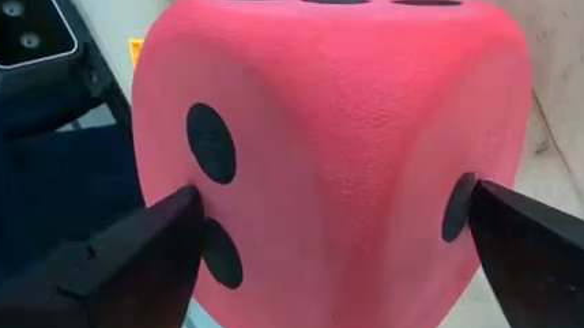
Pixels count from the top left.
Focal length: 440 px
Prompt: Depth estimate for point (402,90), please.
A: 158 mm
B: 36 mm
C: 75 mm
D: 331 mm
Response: C

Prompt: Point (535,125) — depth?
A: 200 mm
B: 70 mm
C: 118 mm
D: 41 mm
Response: C

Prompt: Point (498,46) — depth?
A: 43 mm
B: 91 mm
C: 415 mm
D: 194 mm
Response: B

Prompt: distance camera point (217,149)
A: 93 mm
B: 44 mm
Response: A

